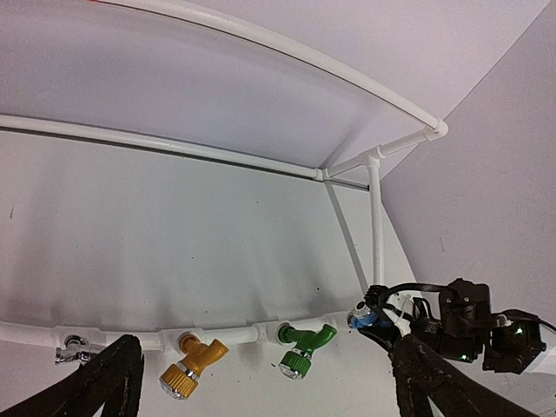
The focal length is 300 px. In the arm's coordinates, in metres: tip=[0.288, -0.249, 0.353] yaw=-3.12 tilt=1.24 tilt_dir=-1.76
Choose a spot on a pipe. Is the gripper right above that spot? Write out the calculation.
Pipe: pixel (182, 10)
Where the gripper would land: (137, 391)
Gap right in the image: about -0.107 m (measured in the arm's xy plane; from this camera angle, the point appears right of the landing spot)
Gap up in the image: about 0.297 m
Image right, in the arm's axes = (cos(yaw), sin(yaw)) = (cos(-3.12), sin(-3.12)) = (-1.000, -0.022)
Image up, in the arm's axes = (-sin(yaw), cos(yaw)) = (0.022, -1.000)
Move = gap right * image right + gap up * image up = -0.107 * (-1.000, -0.022) + 0.297 * (0.022, -1.000) = (0.114, -0.295) m
Target = tip + move = (0.288, -0.249) + (0.114, -0.295) = (0.402, -0.544) m
Distance to move = sqrt(0.114^2 + (-0.295)^2) = 0.316 m
Lined up (within 0.02 m)? 0.316 >= 0.02, so no
